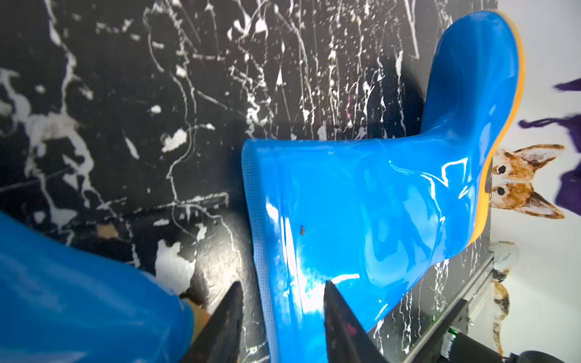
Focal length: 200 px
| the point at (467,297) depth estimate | 0.404 m. |
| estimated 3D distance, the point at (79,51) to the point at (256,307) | 0.167 m. |
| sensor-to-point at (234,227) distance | 0.134 m. |
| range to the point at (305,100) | 0.160 m. |
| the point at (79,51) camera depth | 0.090 m. |
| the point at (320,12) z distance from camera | 0.162 m. |
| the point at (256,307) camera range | 0.146 m. |
